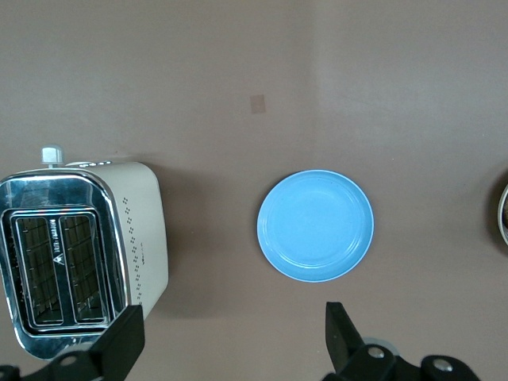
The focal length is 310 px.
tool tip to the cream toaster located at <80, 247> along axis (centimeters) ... 22
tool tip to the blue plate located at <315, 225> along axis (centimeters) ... 37
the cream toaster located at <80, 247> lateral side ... left
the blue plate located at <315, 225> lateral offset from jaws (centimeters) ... right by 11
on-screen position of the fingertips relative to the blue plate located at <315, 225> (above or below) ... below
